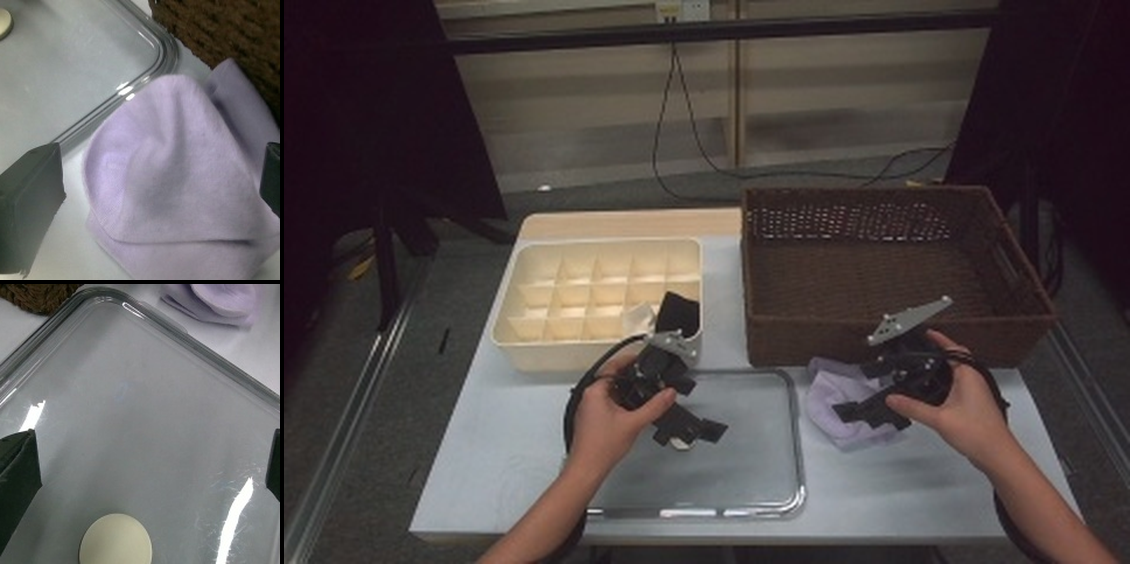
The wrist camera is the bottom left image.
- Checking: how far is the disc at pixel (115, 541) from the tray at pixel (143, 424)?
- roughly 6.6 cm
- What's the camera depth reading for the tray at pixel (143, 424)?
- roughly 15.3 cm
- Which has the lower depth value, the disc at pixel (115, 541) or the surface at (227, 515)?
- the disc at pixel (115, 541)
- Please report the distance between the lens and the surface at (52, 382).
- roughly 14.3 cm
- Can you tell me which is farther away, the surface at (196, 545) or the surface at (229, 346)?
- the surface at (229, 346)
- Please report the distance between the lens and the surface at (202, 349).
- roughly 19.2 cm
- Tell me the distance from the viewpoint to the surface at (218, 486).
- roughly 15.5 cm
